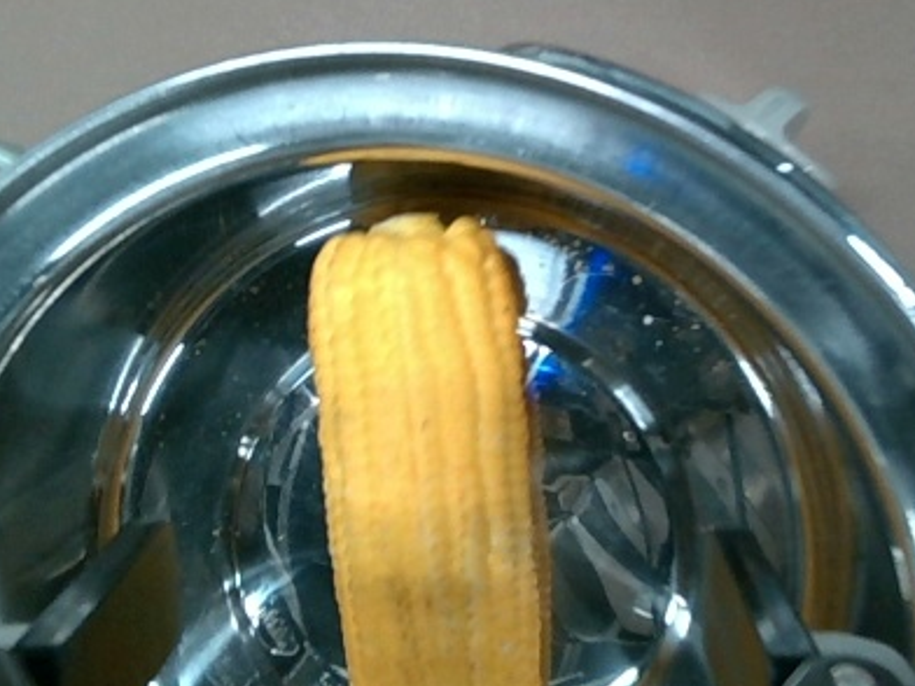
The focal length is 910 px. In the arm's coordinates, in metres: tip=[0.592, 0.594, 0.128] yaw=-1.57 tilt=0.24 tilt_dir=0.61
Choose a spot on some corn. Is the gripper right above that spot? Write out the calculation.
Corn: pixel (416, 299)
Where the gripper would land: (471, 514)
Error right in the picture ≈ -0.011 m
Error up in the picture ≈ 0.045 m
Picture right, in the arm's axes = (cos(yaw), sin(yaw)) = (cos(-1.57), sin(-1.57)) = (0.001, -1.000)
Picture up, in the arm's axes = (-sin(yaw), cos(yaw)) = (1.000, 0.001)
Move = error right × picture right + error up × picture up = -0.011 × (0.001, -1.000) + 0.045 × (1.000, 0.001) = (0.045, 0.011) m
Goal = tip + move = (0.592, 0.594) + (0.045, 0.011) = (0.637, 0.605) m
Length of the move = √(0.045² + 0.011²) = 0.046 m
Lined up (within 0.02 m)? 0.046 ≥ 0.02, so no
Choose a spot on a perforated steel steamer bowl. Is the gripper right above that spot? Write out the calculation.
Perforated steel steamer bowl: pixel (78, 362)
Where the gripper would land: (471, 514)
Error right in the picture ≈ -0.090 m
Error up in the picture ≈ 0.032 m
Picture right, in the arm's axes = (cos(yaw), sin(yaw)) = (cos(-1.57), sin(-1.57)) = (0.001, -1.000)
Picture up, in the arm's axes = (-sin(yaw), cos(yaw)) = (1.000, 0.001)
Move = error right × picture right + error up × picture up = -0.090 × (0.001, -1.000) + 0.032 × (1.000, 0.001) = (0.032, 0.090) m
Goal = tip + move = (0.592, 0.594) + (0.032, 0.090) = (0.624, 0.684) m
Length of the move = √(0.032² + 0.090²) = 0.096 m
Lined up (within 0.02 m)? 0.096 ≥ 0.02, so no
